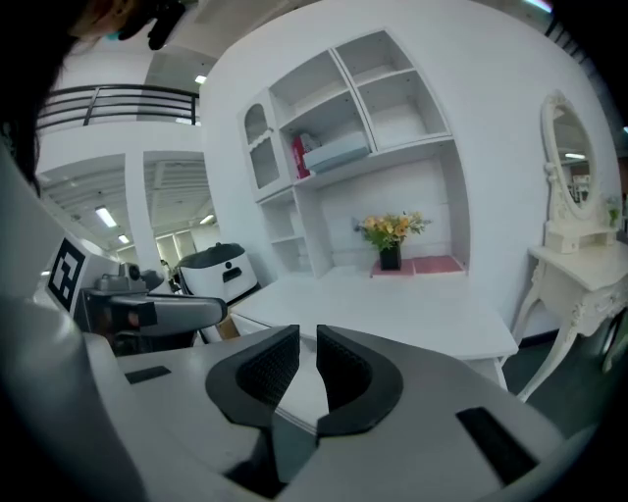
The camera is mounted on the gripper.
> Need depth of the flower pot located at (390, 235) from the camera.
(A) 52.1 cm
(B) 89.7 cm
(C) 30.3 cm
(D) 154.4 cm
A
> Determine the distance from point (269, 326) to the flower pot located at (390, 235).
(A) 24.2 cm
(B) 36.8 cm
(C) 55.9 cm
C
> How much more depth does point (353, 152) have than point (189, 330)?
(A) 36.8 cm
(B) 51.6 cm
A
